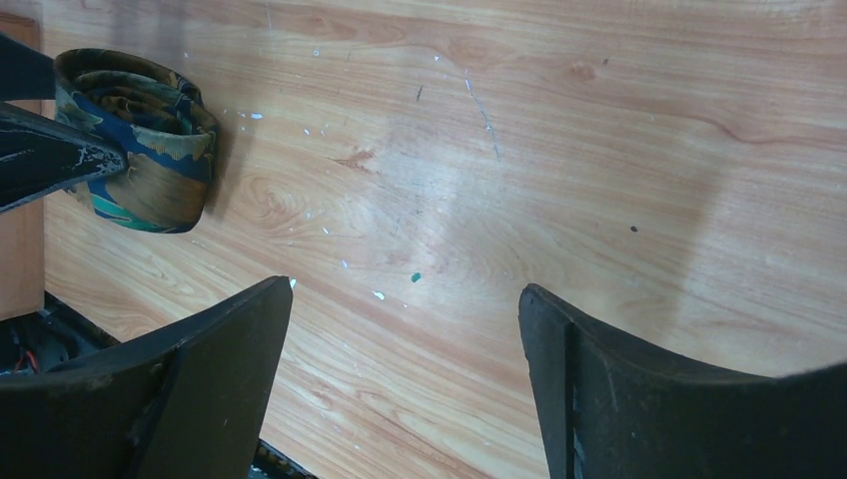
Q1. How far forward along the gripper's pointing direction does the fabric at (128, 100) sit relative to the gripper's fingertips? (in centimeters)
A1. 13.0

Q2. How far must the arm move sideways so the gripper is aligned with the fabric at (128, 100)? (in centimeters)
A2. left: 15.8

